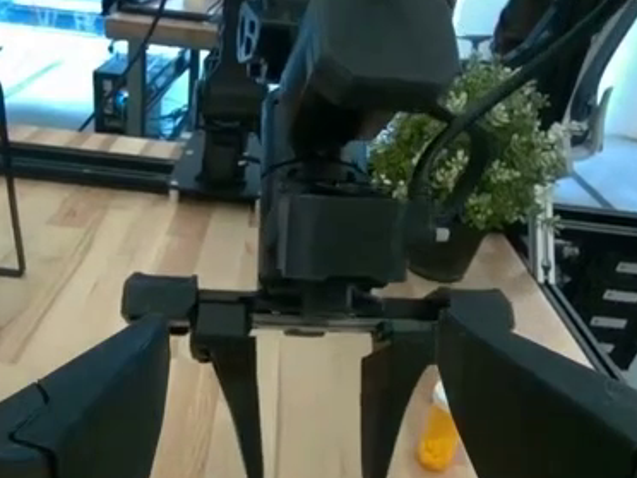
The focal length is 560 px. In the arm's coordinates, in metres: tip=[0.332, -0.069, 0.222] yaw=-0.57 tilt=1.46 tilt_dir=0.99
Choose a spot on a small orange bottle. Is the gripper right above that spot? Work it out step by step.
Small orange bottle: pixel (439, 442)
Going straight down, the gripper lands: below the image
Offset right in the image ≈ 0.138 m
Offset up in the image ≈ 0.178 m
Image right, in the arm's axes = (cos(yaw), sin(yaw)) = (cos(-0.57), sin(-0.57)) = (0.842, -0.540)
Image up, in the arm's axes = (-sin(yaw), cos(yaw)) = (0.540, 0.842)
Move = offset right * image right + offset up * image up = 0.138 * (0.842, -0.540) + 0.178 * (0.540, 0.842) = (0.212, 0.075) m
Goal = tip + move = (0.332, -0.069) + (0.212, 0.075) = (0.544, 0.006) m
Distance to move = sqrt(0.212^2 + 0.075^2) = 0.225 m
Lined up (within 0.02 m)? 0.225 >= 0.02, so no
